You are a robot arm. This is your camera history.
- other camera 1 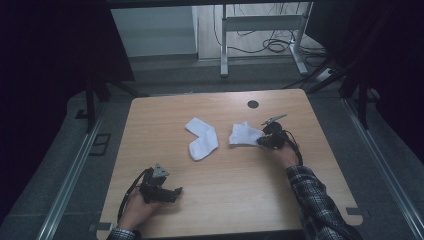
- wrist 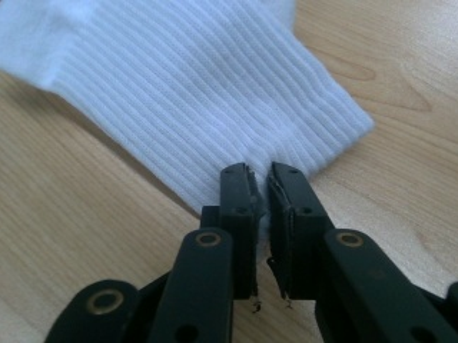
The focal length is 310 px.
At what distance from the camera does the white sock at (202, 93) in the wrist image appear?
about 10.7 centimetres
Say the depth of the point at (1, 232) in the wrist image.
about 11.9 centimetres
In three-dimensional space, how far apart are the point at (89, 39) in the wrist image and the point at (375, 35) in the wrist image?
about 12.0 centimetres
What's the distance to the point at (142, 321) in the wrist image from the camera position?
about 5.7 centimetres
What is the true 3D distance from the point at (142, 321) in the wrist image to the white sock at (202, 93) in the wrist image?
about 7.5 centimetres
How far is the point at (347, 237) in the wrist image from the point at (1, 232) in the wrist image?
about 12.4 centimetres
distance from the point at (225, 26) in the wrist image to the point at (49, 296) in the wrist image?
about 11.4 centimetres
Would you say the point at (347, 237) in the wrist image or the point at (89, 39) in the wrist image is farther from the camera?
the point at (89, 39) in the wrist image
